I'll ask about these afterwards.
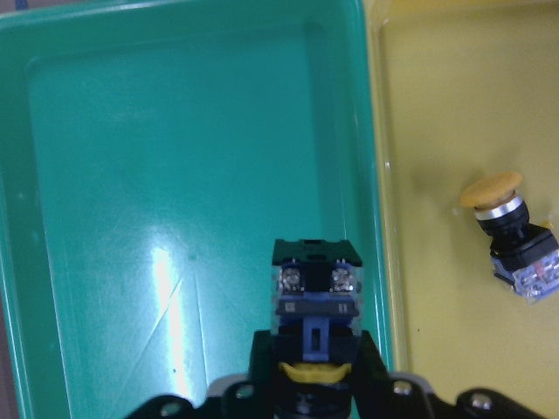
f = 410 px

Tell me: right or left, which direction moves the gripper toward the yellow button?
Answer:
Right
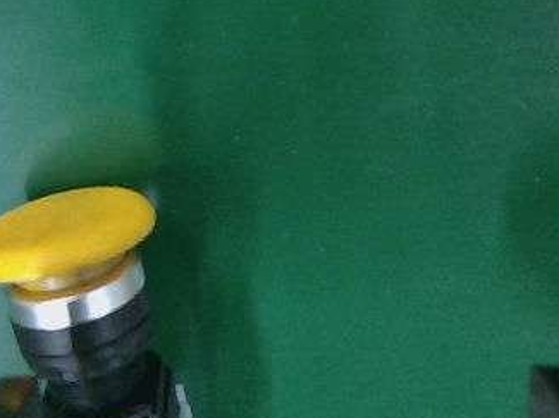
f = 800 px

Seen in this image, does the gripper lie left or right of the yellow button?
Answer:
Right
